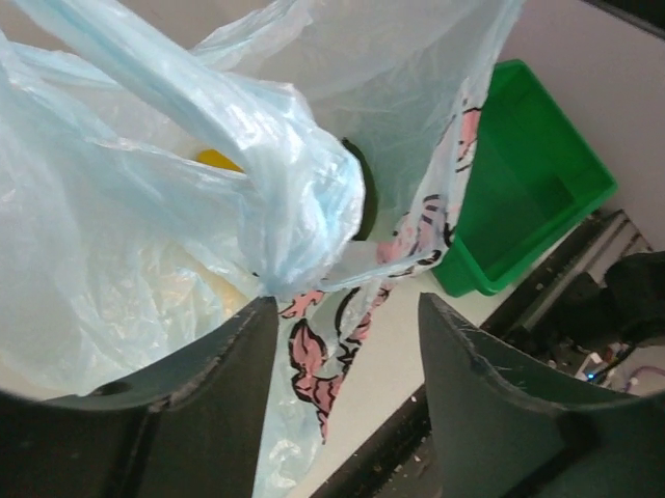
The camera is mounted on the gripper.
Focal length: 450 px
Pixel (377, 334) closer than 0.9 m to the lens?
Yes.
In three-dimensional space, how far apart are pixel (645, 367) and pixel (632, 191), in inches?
About 12 in.
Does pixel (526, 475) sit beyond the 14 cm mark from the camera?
No.
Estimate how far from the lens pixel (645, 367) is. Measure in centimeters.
About 57 cm.
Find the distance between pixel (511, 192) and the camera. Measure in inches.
About 24 in.
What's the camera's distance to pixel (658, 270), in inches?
About 17 in.
